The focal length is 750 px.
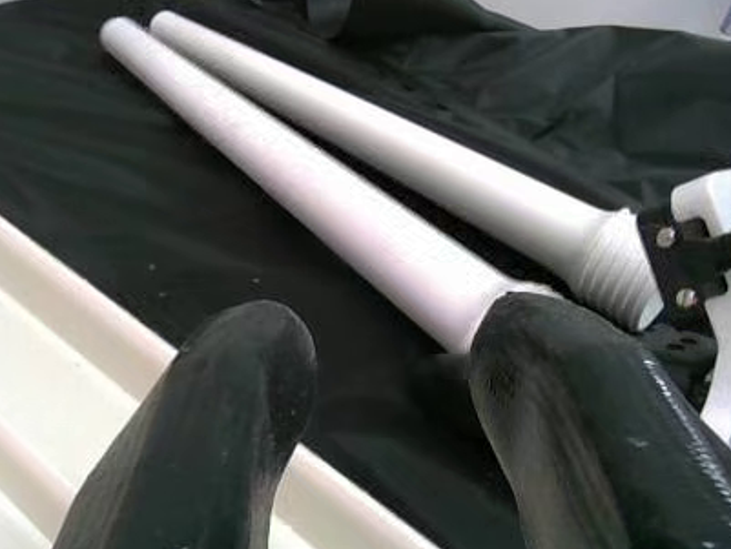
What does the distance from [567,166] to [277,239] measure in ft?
0.64

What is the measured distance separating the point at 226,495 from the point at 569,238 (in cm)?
28.2

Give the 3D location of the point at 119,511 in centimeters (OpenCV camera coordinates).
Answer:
(-2.0, 1.9, 5.9)

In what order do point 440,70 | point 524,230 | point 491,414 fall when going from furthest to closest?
1. point 440,70
2. point 524,230
3. point 491,414

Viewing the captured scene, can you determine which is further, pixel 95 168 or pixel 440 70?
pixel 440 70

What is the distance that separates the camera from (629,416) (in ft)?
0.22

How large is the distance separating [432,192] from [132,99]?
204 millimetres

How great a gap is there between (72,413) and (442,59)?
0.45m

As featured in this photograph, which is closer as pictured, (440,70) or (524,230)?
(524,230)

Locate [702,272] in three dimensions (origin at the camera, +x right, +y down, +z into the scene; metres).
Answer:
(0.101, -0.001, 0.228)

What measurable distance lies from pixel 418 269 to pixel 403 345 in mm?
32

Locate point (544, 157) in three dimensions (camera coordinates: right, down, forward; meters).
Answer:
(0.109, -0.072, 0.462)

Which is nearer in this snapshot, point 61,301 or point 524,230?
point 61,301

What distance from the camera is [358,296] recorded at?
32.7 cm

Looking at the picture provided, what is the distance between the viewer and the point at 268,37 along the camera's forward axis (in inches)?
22.80

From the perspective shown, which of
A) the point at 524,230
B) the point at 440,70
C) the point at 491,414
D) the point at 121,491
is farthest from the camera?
the point at 440,70

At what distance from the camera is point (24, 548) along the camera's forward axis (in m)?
0.17

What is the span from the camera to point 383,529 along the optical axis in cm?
17.9

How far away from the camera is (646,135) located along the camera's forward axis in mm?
494

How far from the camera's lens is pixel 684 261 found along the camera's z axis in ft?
0.76

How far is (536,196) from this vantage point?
34.1cm

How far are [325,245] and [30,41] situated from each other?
28.9cm

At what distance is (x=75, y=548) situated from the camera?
0.06 m
